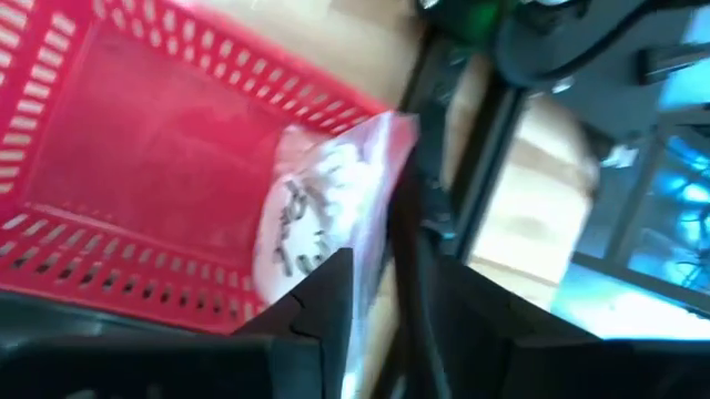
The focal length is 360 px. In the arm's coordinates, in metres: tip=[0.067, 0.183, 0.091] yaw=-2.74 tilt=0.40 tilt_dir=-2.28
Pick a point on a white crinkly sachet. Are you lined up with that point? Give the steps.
White crinkly sachet: at (316, 211)
Spot straight below the gripper: (310, 202)
Error right in the picture ≈ -0.014 m
Error up in the picture ≈ 0.010 m (measured parallel to the ground, though from here the point appears below the landing spot)
Picture right, in the arm's axes = (cos(yaw), sin(yaw)) = (cos(-2.74), sin(-2.74)) = (-0.920, -0.391)
Picture up, in the arm's axes = (-sin(yaw), cos(yaw)) = (0.391, -0.920)
Move = error right × picture right + error up × picture up = -0.014 × (-0.920, -0.391) + 0.010 × (0.391, -0.920) = (0.017, -0.004) m
Goal = tip + move = (0.067, 0.183) + (0.017, -0.004) = (0.084, 0.179) m
Length of the move = √(0.017² + (-0.004)²) = 0.017 m
Lined up (within 0.02 m)? 0.017 < 0.02, so yes
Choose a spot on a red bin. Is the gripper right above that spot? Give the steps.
Red bin: at (145, 144)
Spot straight below the gripper: (310, 202)
Error right in the picture ≈ -0.079 m
Error up in the picture ≈ 0.034 m
Picture right, in the arm's axes = (cos(yaw), sin(yaw)) = (cos(-2.74), sin(-2.74)) = (-0.920, -0.391)
Picture up, in the arm's axes = (-sin(yaw), cos(yaw)) = (0.391, -0.920)
Move = error right × picture right + error up × picture up = -0.079 × (-0.920, -0.391) + 0.034 × (0.391, -0.920) = (0.086, 0.000) m
Goal = tip + move = (0.067, 0.183) + (0.086, 0.000) = (0.153, 0.183) m
Length of the move = √(0.086² + 0.000²) = 0.086 m
Lined up (within 0.02 m)? 0.086 ≥ 0.02, so no
